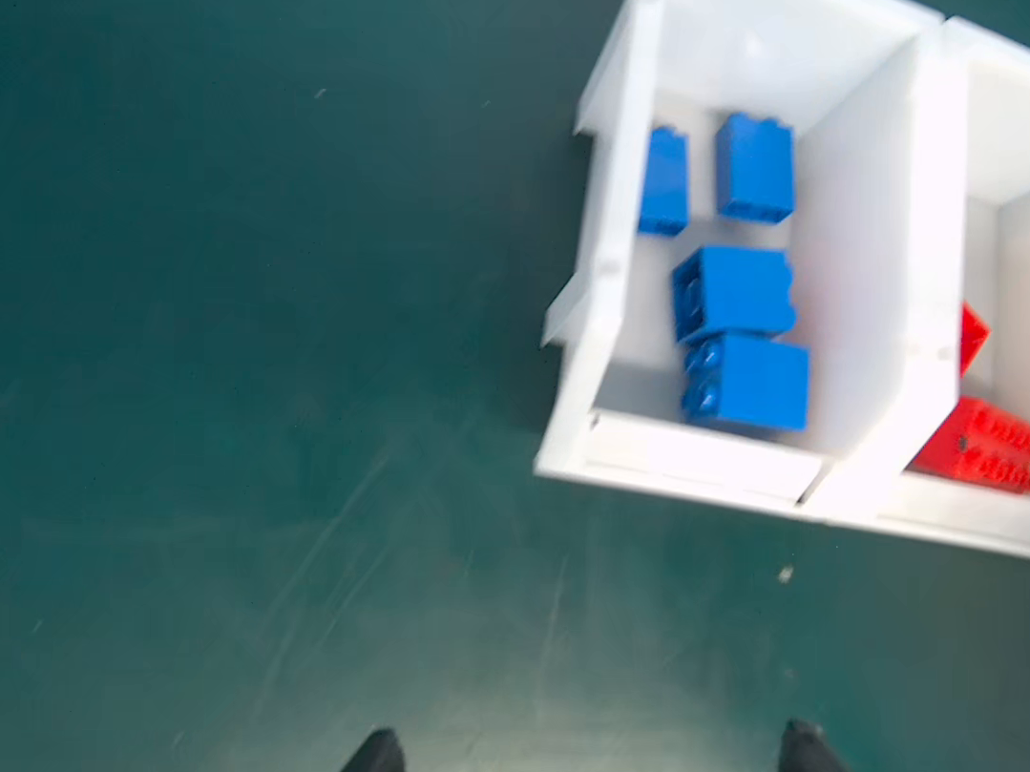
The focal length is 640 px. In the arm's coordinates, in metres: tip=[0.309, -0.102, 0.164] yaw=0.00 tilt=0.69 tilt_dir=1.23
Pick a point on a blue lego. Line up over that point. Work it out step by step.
Blue lego: pixel (750, 140)
Where the gripper would land: (475, 584)
Gap right in the image ≈ 0.115 m
Gap up in the image ≈ 0.174 m
Image right, in the arm's axes = (cos(yaw), sin(yaw)) = (cos(0.00), sin(0.00)) = (1.000, 0.000)
Image up, in the arm's axes = (-sin(yaw), cos(yaw)) = (0.000, 1.000)
Move = gap right * image right + gap up * image up = 0.115 * (1.000, 0.000) + 0.174 * (0.000, 1.000) = (0.115, 0.174) m
New position = tip + move = (0.309, -0.102) + (0.115, 0.174) = (0.424, 0.072) m
Distance to move = sqrt(0.115^2 + 0.174^2) = 0.209 m
Lined up before moving (within 0.02 m)? 0.209 >= 0.02, so no
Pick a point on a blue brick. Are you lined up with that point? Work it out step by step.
Blue brick: pixel (745, 375)
Where the gripper would land: (475, 584)
Gap right in the image ≈ 0.098 m
Gap up in the image ≈ 0.072 m
Image right, in the arm's axes = (cos(yaw), sin(yaw)) = (cos(0.00), sin(0.00)) = (1.000, 0.000)
Image up, in the arm's axes = (-sin(yaw), cos(yaw)) = (0.000, 1.000)
Move = gap right * image right + gap up * image up = 0.098 * (1.000, 0.000) + 0.072 * (0.000, 1.000) = (0.098, 0.072) m
New position = tip + move = (0.309, -0.102) + (0.098, 0.072) = (0.407, -0.030) m
Distance to move = sqrt(0.098^2 + 0.072^2) = 0.122 m
Lined up (within 0.02 m)? 0.122 >= 0.02, so no
